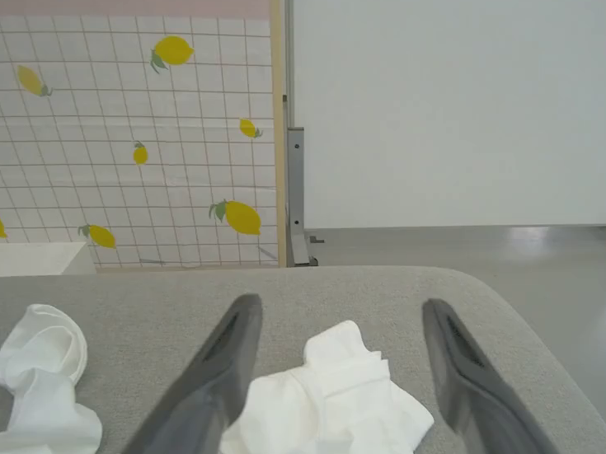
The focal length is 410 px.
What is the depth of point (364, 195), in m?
1.153
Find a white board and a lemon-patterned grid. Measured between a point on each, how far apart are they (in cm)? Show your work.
White board: at (497, 91), depth ≈ 102.4 cm
Lemon-patterned grid: at (43, 126), depth ≈ 82.0 cm
Difference in the image plane ≈ 103.5 cm
Depth difference = 102.4 − 82.0 = 20.4 cm
Total distance = √(difference in the image plane² + depth difference²) = √(103.5² + 20.4²) = 105.5 cm
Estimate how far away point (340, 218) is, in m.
1.186
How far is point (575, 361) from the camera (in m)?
0.880
